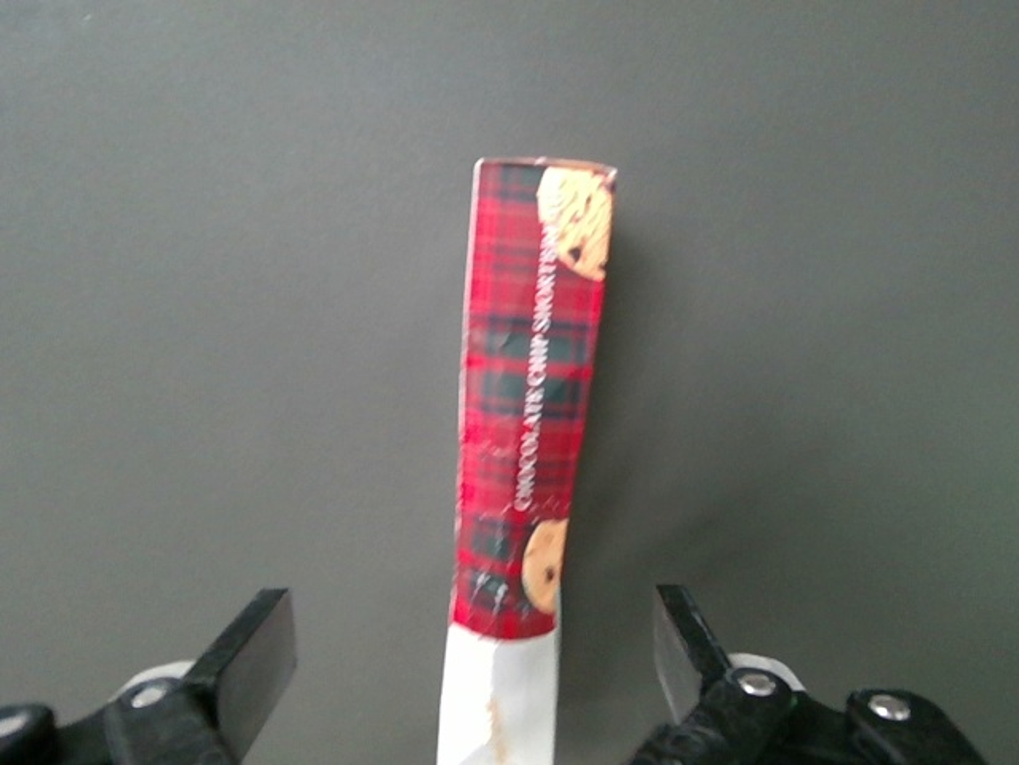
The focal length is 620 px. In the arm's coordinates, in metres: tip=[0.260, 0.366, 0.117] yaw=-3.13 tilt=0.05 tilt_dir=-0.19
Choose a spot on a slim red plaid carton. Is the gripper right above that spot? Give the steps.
Slim red plaid carton: pixel (526, 431)
Where the gripper would land: (481, 536)
Offset right in the image: about 0.014 m
Offset up in the image: about 0.036 m
Image right, in the arm's axes = (cos(yaw), sin(yaw)) = (cos(-3.13), sin(-3.13)) = (-1.000, -0.012)
Image up, in the arm's axes = (-sin(yaw), cos(yaw)) = (0.012, -1.000)
Move = offset right * image right + offset up * image up = 0.014 * (-1.000, -0.012) + 0.036 * (0.012, -1.000) = (-0.014, -0.036) m
New position = tip + move = (0.260, 0.366) + (-0.014, -0.036) = (0.246, 0.330) m
Distance to move = sqrt((-0.014)^2 + (-0.036)^2) = 0.039 m
Lined up (within 0.02 m)? 0.039 >= 0.02, so no
